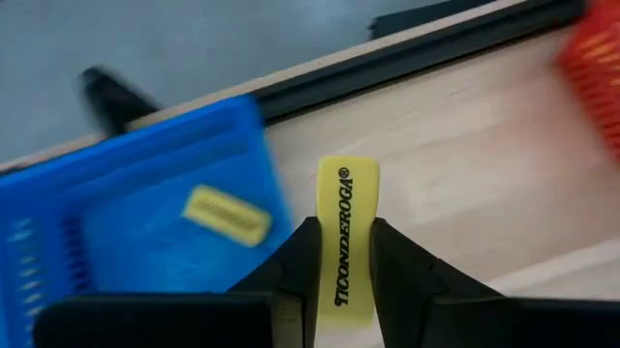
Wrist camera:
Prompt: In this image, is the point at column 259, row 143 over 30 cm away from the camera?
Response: no

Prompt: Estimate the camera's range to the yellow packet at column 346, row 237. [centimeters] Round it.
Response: I'd estimate 10 cm.

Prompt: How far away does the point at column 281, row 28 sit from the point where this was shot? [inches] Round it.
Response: 36 in.

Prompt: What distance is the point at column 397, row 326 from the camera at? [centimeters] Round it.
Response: Roughly 8 cm from the viewpoint.

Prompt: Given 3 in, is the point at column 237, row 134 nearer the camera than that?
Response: no

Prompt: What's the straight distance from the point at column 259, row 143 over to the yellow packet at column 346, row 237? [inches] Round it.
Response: Roughly 4 in.

